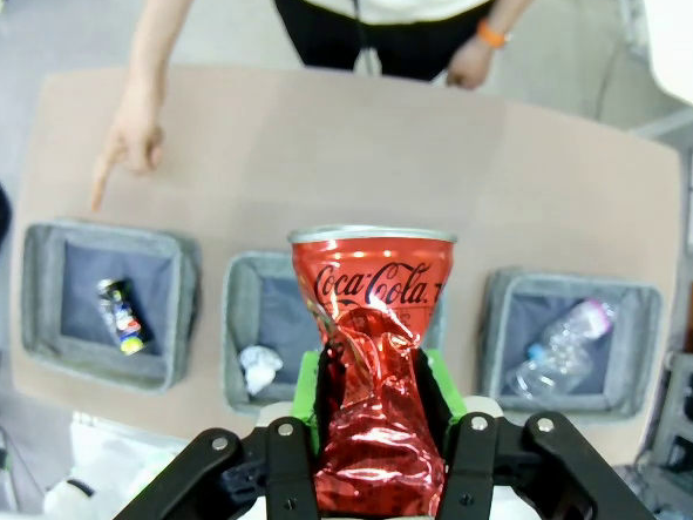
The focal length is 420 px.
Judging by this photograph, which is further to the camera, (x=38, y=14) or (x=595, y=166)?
(x=38, y=14)

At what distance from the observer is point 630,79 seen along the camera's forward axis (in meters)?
1.510

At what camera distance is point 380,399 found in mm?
119

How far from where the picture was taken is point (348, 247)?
12.8cm

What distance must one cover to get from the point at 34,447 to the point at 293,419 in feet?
7.190

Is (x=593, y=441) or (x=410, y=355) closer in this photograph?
(x=410, y=355)

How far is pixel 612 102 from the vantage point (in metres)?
1.510

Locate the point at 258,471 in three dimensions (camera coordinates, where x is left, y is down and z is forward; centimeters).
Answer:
(2.2, 5.3, 9.7)

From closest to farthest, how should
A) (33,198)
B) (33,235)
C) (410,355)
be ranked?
(410,355)
(33,235)
(33,198)

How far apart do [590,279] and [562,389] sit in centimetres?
17.3

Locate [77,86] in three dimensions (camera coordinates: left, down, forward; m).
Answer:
(0.478, -0.310, 0.615)

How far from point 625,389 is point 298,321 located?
0.554 meters

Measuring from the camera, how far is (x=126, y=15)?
1477 mm

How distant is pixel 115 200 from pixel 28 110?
1493 mm

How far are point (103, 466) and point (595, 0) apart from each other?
8.036 feet

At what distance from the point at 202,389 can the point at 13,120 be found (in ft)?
5.867

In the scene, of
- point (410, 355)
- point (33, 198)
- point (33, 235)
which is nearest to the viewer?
point (410, 355)

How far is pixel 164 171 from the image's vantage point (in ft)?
2.022

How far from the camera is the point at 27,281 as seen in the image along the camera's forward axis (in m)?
0.551

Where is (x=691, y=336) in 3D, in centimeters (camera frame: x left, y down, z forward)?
(-158.3, 34.4, 149.3)

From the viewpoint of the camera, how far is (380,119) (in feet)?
2.025

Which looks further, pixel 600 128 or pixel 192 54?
pixel 192 54

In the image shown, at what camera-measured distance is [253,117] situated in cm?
61.7
